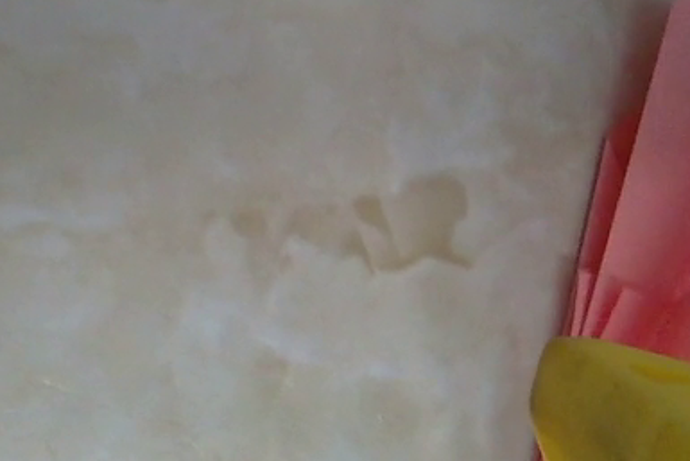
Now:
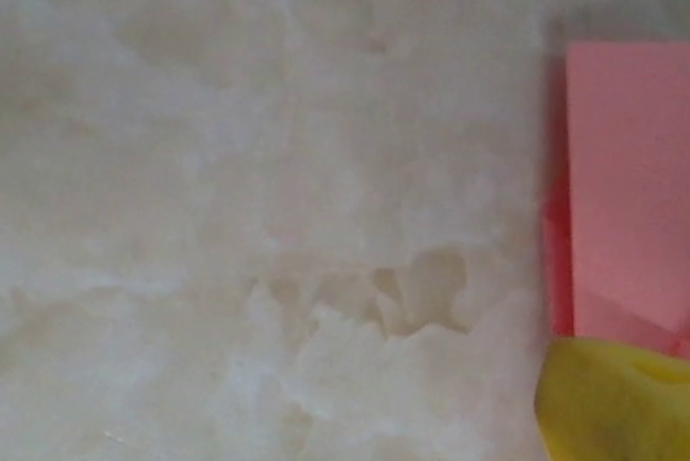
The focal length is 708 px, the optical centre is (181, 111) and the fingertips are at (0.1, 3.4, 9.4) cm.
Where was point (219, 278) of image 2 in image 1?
[169, 211]
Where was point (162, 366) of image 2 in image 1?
[106, 308]
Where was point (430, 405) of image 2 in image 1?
[428, 346]
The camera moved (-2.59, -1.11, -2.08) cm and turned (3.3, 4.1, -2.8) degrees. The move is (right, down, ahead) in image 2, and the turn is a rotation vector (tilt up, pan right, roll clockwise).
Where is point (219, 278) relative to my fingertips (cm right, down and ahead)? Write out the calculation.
Match in image 1: (169, 211)
Lens distortion: small
Without the rotation = (169, 211) rotated by (-3.3, -4.1, 2.8) degrees = (112, 252)
Parallax in x = 112 − 219 = -107 px
Pixels from centre = 112 − 181 = -69 px
Depth = (focal length × move right − pixels from centre × move ahead) ÷ parallax = (708 × (-2.59) − (-69) × (-2.08)) ÷ (-107) = (-1833.72 − 143.52) ÷ (-107) = -1977.24 ÷ (-107) = 18.5 cm
Right of the camera = (x − centre x) × depth ÷ focal length = (219 − 181) × 18.5 ÷ 708 = 1.0 cm
Down from the camera = (y − centre y) × depth ÷ focal length = (278 − 111) × 18.5 ÷ 708 = 4.4 cm
From the fingertips = (right, down, depth) − fingertips = (1.0, 4.4, 18.5) − (0.1, 3.4, 9.4) = (0.9, 1.0, 9.1) cm
Would the fingertips close on that exact spot? no
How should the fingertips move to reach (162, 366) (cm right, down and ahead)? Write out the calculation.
Match in image 1: (106, 308)
Lens distortion: small
Without the rotation = (106, 308) rotated by (-3.3, -4.1, 2.8) degrees = (42, 350)
Parallax in x = 42 − 162 = -120 px
Pixels from centre = 42 − 181 = -139 px
Depth = (focal length × move right − pixels from centre × move ahead) ÷ parallax = (708 × (-2.59) − (-139) × (-2.08)) ÷ (-120) = (-1833.72 − 289.12) ÷ (-120) = -2122.84 ÷ (-120) = 17.7 cm
Right of the camera = (x − centre x) × depth ÷ focal length = (162 − 181) × 17.7 ÷ 708 = -0.5 cm
Down from the camera = (y − centre y) × depth ÷ focal length = (366 − 111) × 17.7 ÷ 708 = 6.4 cm
From the fingertips = (right, down, depth) − fingertips = (-0.5, 6.4, 17.7) − (0.1, 3.4, 9.4) = (-0.6, 3.0, 8.3) cm
Would the fingertips close on that exact spot? no
